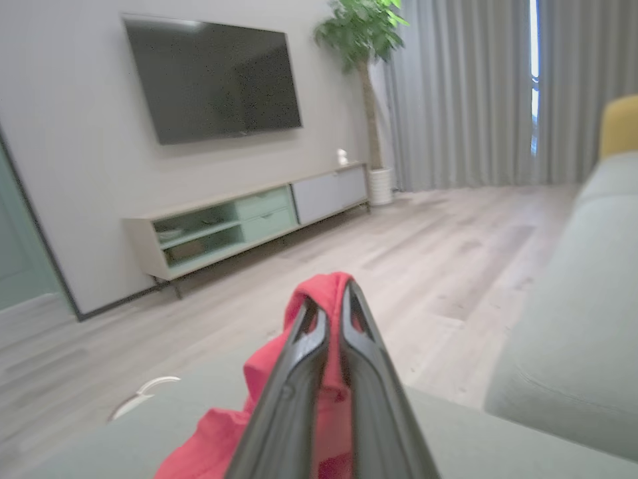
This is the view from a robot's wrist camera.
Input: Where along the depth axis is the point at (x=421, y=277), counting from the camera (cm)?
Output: That's 158.0 cm.
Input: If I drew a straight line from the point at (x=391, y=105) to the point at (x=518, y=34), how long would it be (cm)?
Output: Roughly 132.1 cm in a straight line.
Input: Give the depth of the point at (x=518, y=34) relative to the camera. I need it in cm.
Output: About 281.0 cm from the camera.
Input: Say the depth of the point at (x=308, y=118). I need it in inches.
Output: Depth: 117.6 in.
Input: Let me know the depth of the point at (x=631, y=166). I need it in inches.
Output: Estimated at 56.9 in.
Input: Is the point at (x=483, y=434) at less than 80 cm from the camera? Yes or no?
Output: Yes.
